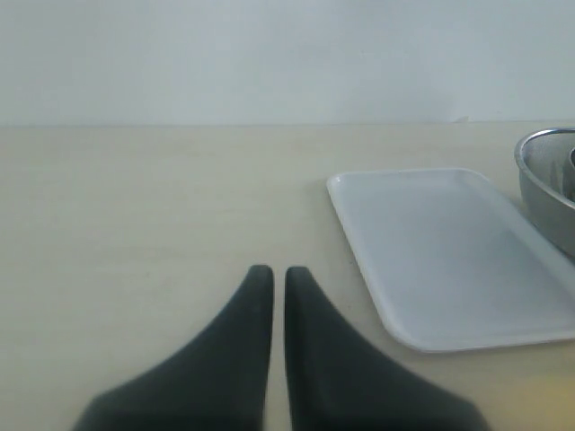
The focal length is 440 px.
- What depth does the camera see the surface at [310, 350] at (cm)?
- 7.5 cm
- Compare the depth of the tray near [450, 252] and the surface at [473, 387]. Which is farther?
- the tray near [450, 252]
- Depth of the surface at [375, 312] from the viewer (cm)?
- 35.5 cm
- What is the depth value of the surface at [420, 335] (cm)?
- 33.7 cm
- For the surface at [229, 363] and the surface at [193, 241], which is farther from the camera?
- the surface at [193, 241]
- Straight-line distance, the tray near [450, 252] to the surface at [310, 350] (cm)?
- 37.9 cm
